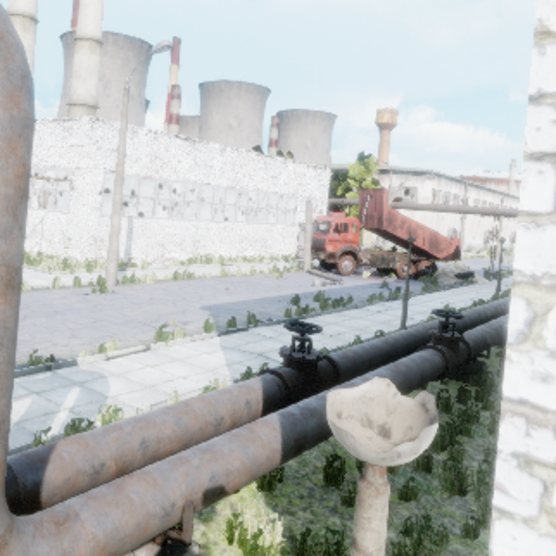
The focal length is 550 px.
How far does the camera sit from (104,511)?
4.78 metres

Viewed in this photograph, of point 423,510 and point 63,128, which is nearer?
point 423,510

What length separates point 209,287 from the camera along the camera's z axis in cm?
2592

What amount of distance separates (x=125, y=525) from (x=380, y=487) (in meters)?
3.83

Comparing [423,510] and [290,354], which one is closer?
[423,510]

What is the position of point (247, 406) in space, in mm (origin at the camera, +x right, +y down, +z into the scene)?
(-480, 1757, 8062)

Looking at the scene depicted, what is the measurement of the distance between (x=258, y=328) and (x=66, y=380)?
7.63 meters

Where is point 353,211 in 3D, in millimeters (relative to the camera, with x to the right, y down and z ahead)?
(6885, -6638, 53678)

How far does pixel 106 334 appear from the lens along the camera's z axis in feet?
50.5

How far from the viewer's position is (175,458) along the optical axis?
5.78 m

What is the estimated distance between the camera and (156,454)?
6589 millimetres

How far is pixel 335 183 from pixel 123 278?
33452 mm

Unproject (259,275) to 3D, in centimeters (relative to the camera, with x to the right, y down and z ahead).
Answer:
(-122, -31, 3235)

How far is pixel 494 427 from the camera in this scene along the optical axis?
37.1 ft

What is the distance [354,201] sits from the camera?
49.0 meters

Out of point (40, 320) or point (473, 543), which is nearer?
point (473, 543)

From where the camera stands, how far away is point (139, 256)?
31.7 m

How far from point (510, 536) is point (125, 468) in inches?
179

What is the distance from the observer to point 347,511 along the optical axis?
7879 millimetres

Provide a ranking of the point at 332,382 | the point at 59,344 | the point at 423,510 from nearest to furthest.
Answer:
the point at 423,510 → the point at 332,382 → the point at 59,344

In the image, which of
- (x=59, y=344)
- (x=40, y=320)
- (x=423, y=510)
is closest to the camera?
(x=423, y=510)

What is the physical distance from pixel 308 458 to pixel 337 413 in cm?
784

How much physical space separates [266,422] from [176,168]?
28.2 metres
